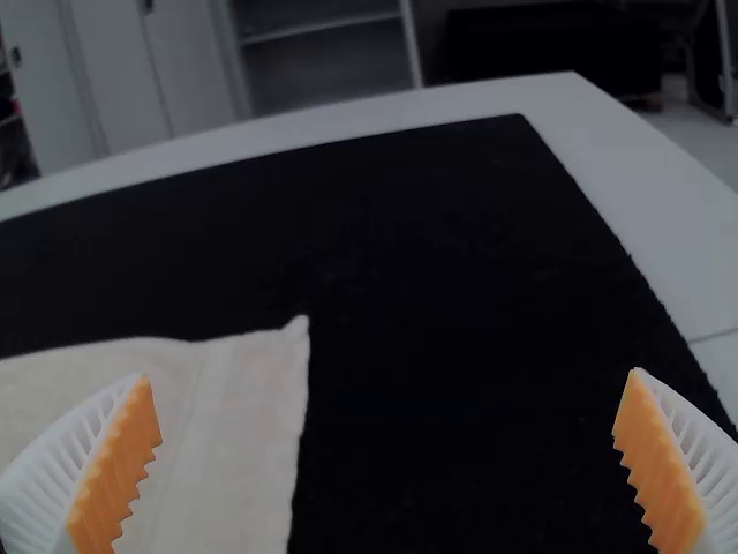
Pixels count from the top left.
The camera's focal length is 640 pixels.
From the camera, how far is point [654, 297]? The distance between the lens and point [654, 297] is 0.438 meters.
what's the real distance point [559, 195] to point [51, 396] Measured in 3D, the distance from point [559, 195] to point [51, 396] is 0.508 meters.
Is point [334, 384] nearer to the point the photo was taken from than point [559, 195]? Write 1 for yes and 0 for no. 1
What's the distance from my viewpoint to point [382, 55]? Seen from the camera, point [382, 55] lies at a depth of 3.630 meters.
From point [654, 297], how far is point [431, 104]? The Euclidean distance from point [654, 297] to point [431, 104] measures 0.648 meters.
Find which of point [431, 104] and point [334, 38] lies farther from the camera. For point [431, 104] versus point [334, 38], the deeper object is point [334, 38].
